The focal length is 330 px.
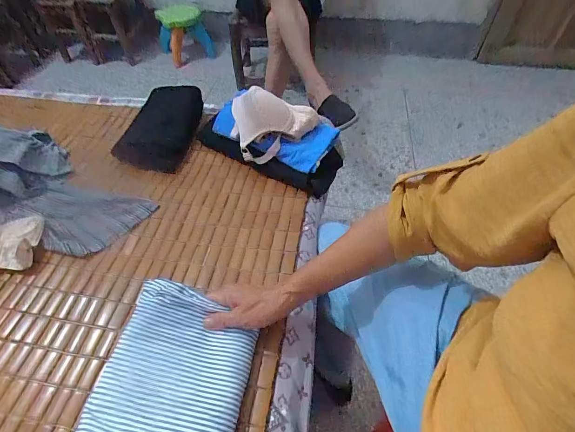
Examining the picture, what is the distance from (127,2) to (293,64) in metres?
0.930

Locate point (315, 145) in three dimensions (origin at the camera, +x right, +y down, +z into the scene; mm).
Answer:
(58, -143, 676)

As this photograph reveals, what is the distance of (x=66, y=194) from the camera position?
64.6 cm

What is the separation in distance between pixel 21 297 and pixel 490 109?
1.939m

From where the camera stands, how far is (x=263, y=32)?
5.506 feet

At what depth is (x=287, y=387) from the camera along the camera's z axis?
0.436 meters

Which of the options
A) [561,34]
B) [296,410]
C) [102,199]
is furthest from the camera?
[561,34]

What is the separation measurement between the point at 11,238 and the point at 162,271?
251 mm

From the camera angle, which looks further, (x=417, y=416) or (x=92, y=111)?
(x=92, y=111)

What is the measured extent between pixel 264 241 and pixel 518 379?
1.308 ft

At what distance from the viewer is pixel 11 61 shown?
6.506ft

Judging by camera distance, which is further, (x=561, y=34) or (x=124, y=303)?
(x=561, y=34)

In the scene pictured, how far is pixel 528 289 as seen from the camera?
24.0cm

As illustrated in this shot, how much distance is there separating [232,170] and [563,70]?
201.5 centimetres

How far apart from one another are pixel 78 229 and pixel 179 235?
17.9 centimetres

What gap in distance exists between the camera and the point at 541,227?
23.3cm

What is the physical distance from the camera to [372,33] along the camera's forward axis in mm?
1845

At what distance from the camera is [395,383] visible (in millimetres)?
395

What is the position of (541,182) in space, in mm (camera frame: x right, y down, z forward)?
(190, -25, 247)

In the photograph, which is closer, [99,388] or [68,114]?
[99,388]

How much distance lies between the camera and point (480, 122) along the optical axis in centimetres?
161.5

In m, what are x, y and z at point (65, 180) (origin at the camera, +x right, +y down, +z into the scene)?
(-0.457, -0.072, 0.681)

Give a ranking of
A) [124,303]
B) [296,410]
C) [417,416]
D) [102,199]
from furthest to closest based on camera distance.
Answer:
[102,199], [124,303], [296,410], [417,416]
